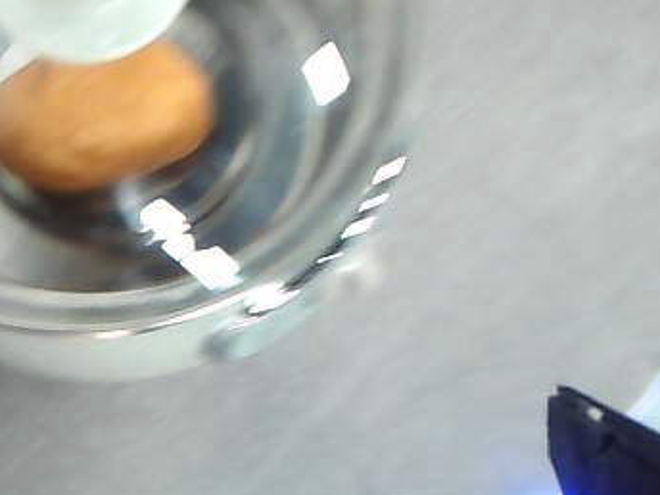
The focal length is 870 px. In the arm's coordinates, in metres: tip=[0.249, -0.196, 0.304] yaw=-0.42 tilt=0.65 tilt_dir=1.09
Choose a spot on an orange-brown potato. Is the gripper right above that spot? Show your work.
Orange-brown potato: pixel (94, 119)
Spot straight below the gripper: (229, 481)
Gap right in the picture: about -0.056 m
Gap up in the picture: about 0.136 m
Picture right, in the arm's axes = (cos(yaw), sin(yaw)) = (cos(-0.42), sin(-0.42)) = (0.913, -0.408)
Picture up, in the arm's axes = (-sin(yaw), cos(yaw)) = (0.408, 0.913)
Move = gap right * picture right + gap up * picture up = -0.056 * (0.913, -0.408) + 0.136 * (0.408, 0.913) = (0.004, 0.147) m
Target = tip + move = (0.249, -0.196) + (0.004, 0.147) = (0.253, -0.049) m
Distance to move = sqrt(0.004^2 + 0.147^2) = 0.147 m
Lined up (within 0.02 m)? 0.147 >= 0.02, so no
